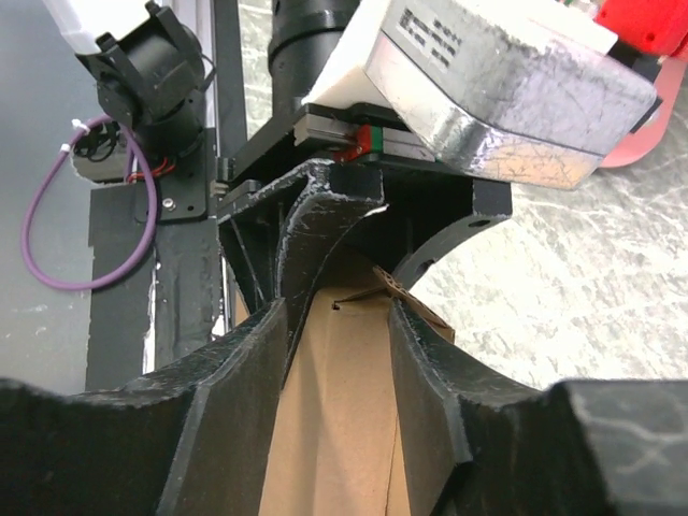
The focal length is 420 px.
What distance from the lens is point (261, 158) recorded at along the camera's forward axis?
0.146 metres

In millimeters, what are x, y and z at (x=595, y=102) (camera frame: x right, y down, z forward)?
(42, -26, 72)

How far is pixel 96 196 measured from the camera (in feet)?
1.406

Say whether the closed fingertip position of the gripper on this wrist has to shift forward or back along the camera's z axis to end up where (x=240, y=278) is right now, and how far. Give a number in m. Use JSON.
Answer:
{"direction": "forward", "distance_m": 0.039}

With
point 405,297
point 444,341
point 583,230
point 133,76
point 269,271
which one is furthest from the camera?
point 583,230

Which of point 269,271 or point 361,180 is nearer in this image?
point 361,180

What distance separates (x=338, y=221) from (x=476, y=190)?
0.048 metres

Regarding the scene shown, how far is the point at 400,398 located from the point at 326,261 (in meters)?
0.053

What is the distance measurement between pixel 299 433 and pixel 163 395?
11.7 centimetres

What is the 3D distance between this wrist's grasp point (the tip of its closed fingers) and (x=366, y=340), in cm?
1.6

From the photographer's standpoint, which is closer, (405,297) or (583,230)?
(405,297)

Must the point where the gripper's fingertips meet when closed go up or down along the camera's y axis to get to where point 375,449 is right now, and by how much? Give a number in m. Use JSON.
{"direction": "down", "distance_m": 0.056}

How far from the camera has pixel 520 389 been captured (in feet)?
0.238

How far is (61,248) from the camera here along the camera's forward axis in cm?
40.4

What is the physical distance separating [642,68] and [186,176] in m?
0.425

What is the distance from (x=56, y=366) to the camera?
14.24 inches

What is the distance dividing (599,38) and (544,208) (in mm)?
424

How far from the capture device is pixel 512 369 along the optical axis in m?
0.391

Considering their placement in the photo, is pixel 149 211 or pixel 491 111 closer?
pixel 491 111

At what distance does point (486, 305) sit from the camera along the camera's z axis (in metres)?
0.414

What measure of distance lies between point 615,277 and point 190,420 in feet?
1.568

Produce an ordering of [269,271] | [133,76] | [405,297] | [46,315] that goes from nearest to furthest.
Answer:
[405,297] → [269,271] → [133,76] → [46,315]

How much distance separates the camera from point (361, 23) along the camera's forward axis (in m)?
0.093

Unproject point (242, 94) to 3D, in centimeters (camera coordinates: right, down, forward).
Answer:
(-13.1, -19.3, 50.2)

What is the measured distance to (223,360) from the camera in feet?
0.292

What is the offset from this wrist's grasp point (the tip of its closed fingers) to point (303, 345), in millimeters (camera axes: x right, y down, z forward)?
(-14, 17, 17)

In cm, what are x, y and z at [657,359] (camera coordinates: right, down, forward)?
(29.5, 10.0, 40.4)
